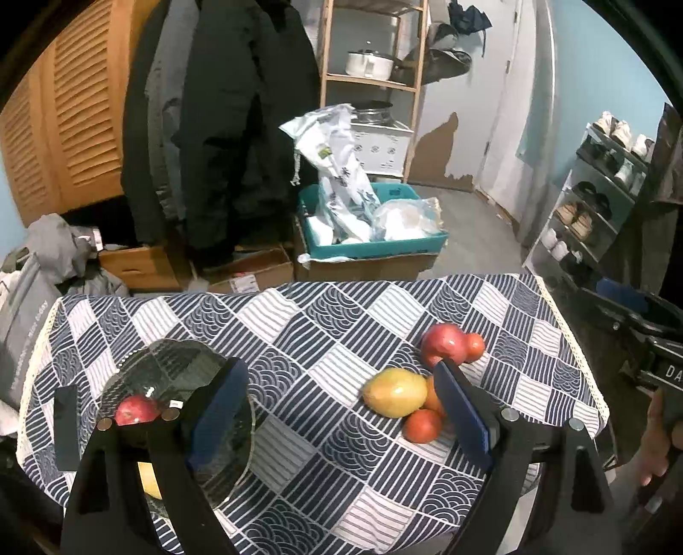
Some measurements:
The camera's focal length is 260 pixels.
Question: Is the point at (163, 250) more remote from the camera than the point at (505, 189)?
Answer: no

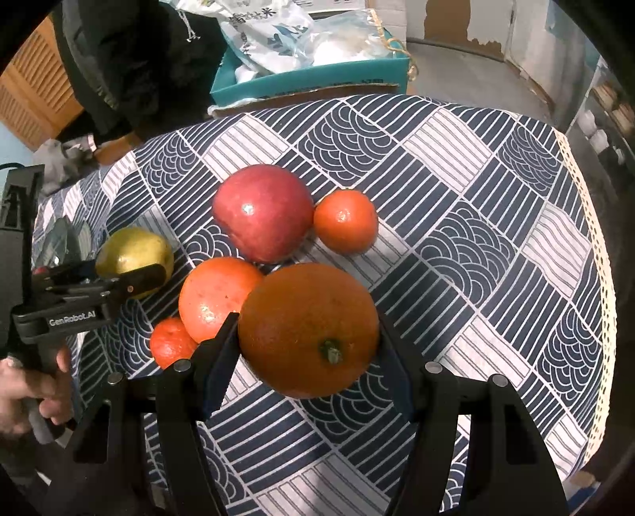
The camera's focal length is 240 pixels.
Question: Is the point at (271, 52) more remote from the camera than the point at (447, 257)?
Answer: yes

